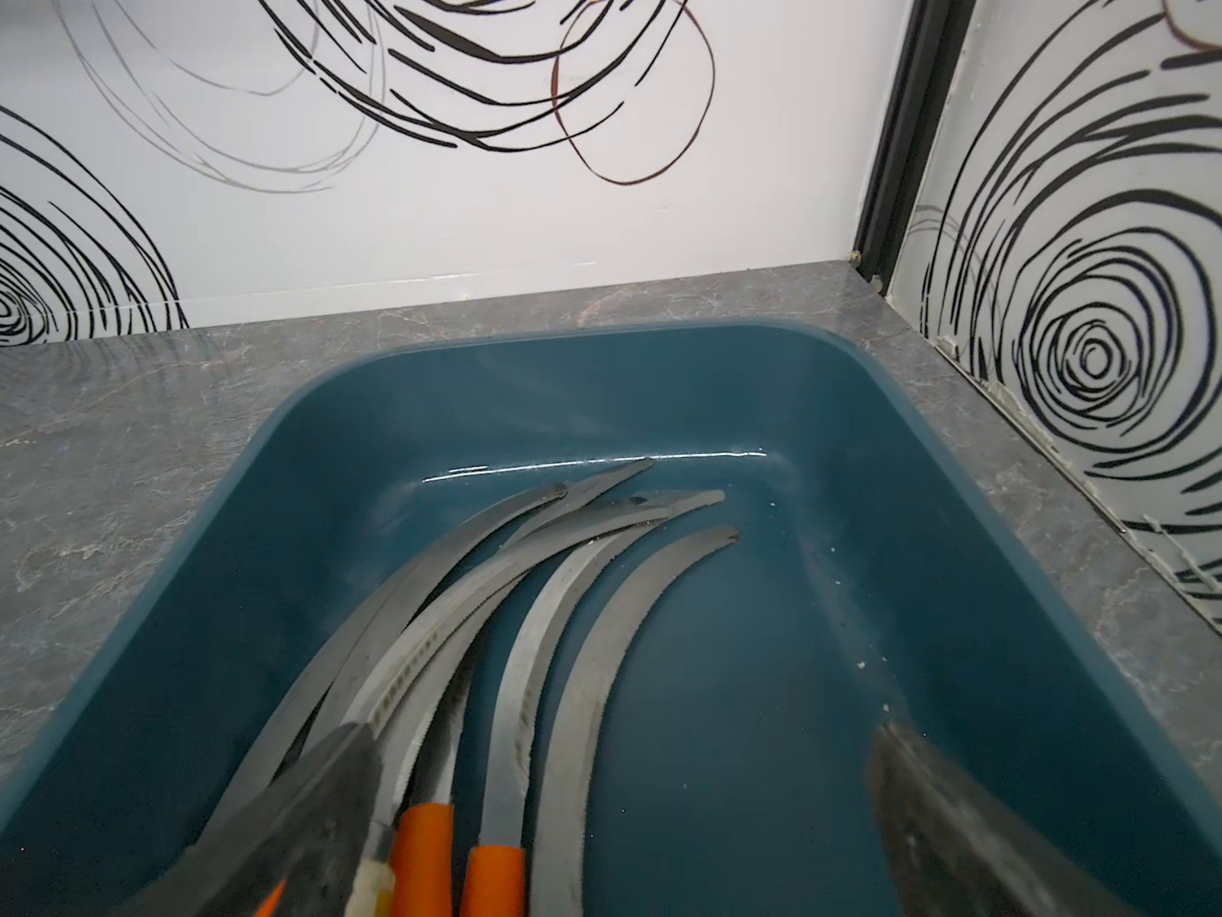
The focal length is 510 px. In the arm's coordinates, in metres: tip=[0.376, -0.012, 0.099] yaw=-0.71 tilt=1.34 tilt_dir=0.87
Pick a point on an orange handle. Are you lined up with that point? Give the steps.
Orange handle: at (496, 864)
Where the gripper would land if lowered straight down: (642, 881)
Error right in the picture ≈ -0.039 m
Error up in the picture ≈ 0.001 m
Picture right, in the arm's axes = (cos(yaw), sin(yaw)) = (cos(-0.71), sin(-0.71)) = (0.758, -0.652)
Picture up, in the arm's axes = (-sin(yaw), cos(yaw)) = (0.652, 0.758)
Move = error right × picture right + error up × picture up = -0.039 × (0.758, -0.652) + 0.001 × (0.652, 0.758) = (-0.029, 0.026) m
Goal = tip + move = (0.376, -0.012) + (-0.029, 0.026) = (0.347, 0.014) m
Distance to move = √((-0.029)² + 0.026²) = 0.039 m
Lined up (within 0.02 m)? 0.039 ≥ 0.02, so no
